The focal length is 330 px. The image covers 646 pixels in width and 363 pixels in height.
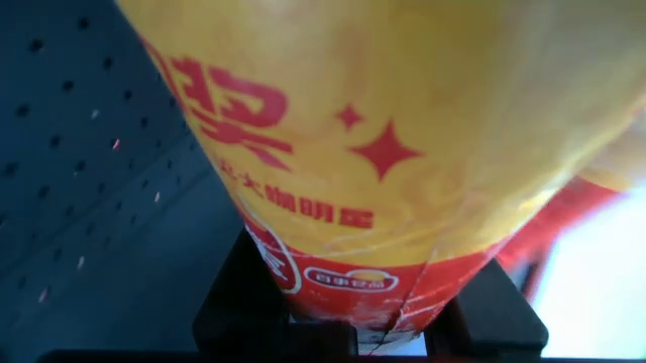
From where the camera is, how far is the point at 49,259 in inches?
9.02

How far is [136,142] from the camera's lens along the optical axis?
0.793 feet

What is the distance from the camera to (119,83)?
0.209 metres

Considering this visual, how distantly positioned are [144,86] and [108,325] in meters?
0.201

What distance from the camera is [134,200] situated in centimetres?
26.6

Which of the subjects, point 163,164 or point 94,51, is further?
point 163,164

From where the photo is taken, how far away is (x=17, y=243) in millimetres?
205

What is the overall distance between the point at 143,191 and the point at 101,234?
0.045 metres

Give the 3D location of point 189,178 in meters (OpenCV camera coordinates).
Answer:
(-0.126, -0.006, 0.308)

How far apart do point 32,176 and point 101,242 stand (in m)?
0.081

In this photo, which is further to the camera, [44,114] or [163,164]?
[163,164]

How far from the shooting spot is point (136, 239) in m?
0.286

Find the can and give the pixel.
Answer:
[405,151]

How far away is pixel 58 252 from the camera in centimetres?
23.2

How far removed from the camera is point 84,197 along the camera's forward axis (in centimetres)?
22.8

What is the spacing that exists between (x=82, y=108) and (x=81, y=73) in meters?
0.022

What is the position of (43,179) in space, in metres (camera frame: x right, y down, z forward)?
(-0.172, -0.003, 0.200)
